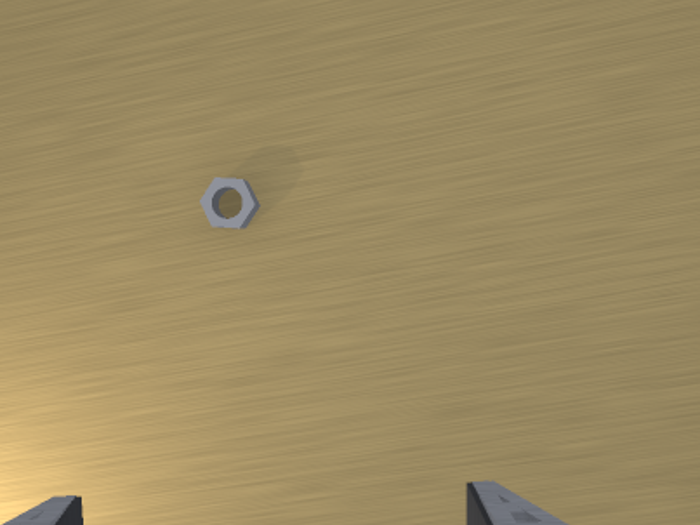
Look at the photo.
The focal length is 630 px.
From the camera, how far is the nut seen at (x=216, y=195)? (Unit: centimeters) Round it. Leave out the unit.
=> 25
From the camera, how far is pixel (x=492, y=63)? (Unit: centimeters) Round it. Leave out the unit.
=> 25
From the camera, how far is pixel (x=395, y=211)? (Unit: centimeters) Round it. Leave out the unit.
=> 25
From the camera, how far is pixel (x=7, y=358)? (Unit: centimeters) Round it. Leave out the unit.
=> 26
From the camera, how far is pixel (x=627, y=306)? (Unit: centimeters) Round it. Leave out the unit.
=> 25
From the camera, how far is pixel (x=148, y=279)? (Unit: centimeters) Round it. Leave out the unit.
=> 26
